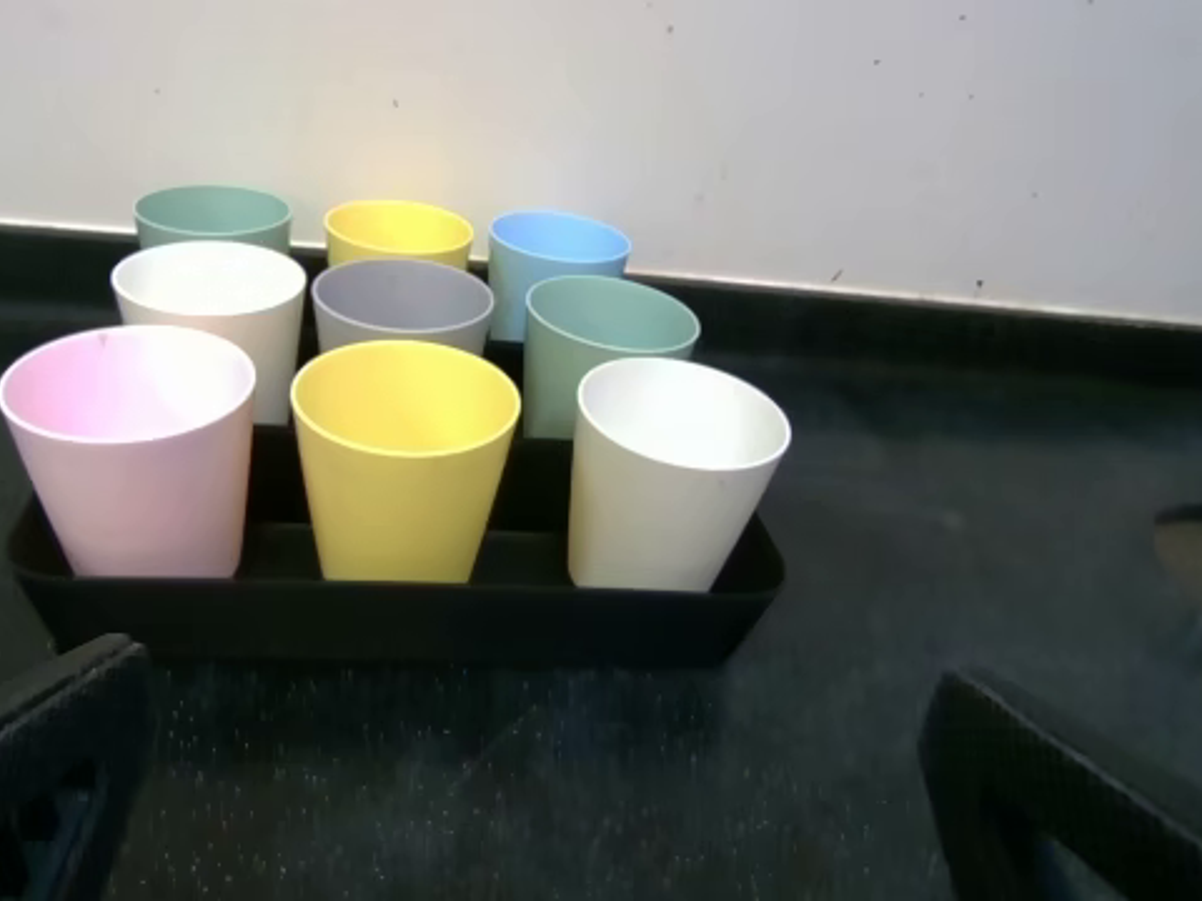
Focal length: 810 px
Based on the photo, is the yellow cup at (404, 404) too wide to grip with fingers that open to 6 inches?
No

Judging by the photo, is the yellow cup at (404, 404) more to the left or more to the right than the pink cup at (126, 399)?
Right

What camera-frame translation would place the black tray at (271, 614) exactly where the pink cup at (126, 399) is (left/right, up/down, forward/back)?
Left: 2.3 inches, then up: 2.9 inches, then forward: 0.8 inches

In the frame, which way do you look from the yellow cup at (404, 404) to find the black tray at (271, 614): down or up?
Down

